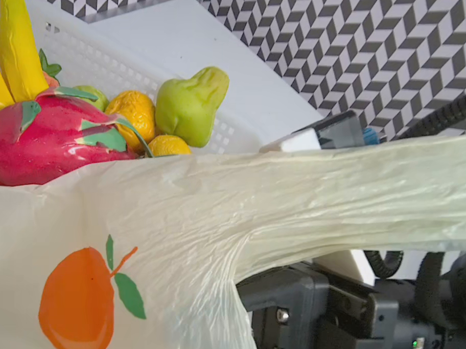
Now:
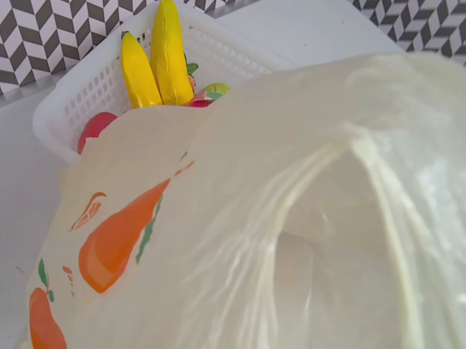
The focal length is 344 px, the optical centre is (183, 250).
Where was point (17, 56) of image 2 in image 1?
out of view
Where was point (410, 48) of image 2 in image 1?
[274, 66]
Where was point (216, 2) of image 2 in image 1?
[86, 8]
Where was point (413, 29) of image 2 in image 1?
[275, 49]
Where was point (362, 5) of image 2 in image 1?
[233, 26]
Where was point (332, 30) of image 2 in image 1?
[205, 45]
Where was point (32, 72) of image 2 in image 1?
out of view
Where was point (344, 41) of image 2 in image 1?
[216, 55]
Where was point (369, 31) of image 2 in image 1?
[237, 48]
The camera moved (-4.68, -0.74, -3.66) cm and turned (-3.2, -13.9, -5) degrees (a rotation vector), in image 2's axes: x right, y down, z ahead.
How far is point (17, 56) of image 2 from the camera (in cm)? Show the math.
Match in image 1: out of view, so can't triangulate
Depth by eye ≈ 48.3 cm
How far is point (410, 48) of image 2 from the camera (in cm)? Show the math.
Match in image 1: (274, 66)
Lens distortion: small, but non-square pixels can throw off triangulation
Depth by eye ≈ 67.3 cm
